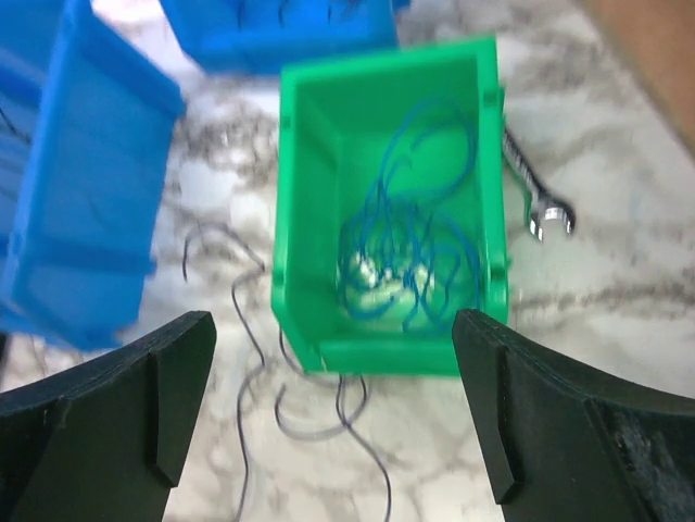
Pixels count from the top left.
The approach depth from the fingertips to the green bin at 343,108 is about 16.9 centimeters.
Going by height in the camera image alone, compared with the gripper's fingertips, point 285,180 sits higher.
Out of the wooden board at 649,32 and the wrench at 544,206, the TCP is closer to the wrench.
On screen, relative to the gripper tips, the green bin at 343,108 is higher.
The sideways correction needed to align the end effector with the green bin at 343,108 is 0.3 centimeters to the right.
